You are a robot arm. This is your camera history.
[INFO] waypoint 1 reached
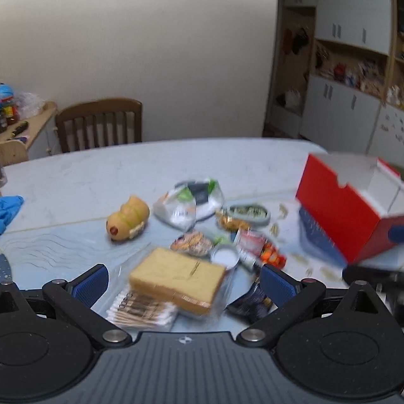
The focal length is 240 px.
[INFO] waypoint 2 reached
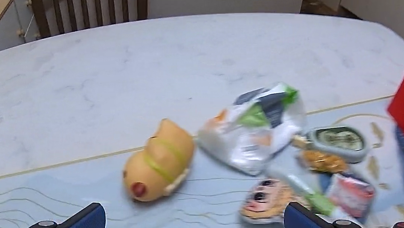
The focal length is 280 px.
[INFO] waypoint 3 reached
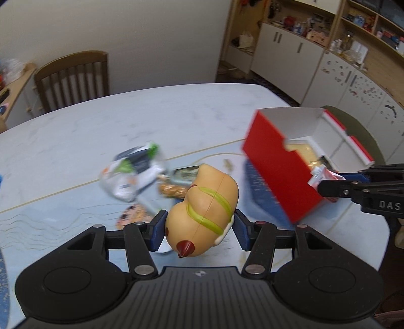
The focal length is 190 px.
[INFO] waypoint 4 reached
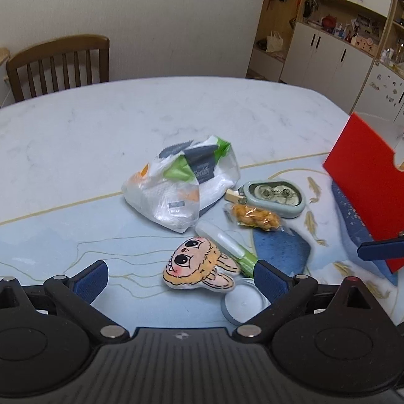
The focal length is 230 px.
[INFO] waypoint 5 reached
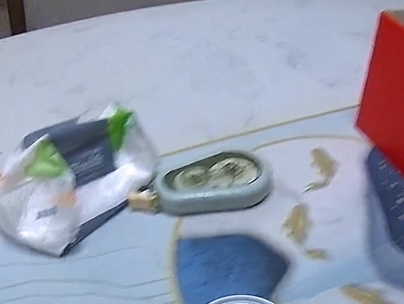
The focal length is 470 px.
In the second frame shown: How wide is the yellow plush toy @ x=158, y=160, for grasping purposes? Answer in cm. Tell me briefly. The yellow plush toy @ x=158, y=160: about 4.5 cm.
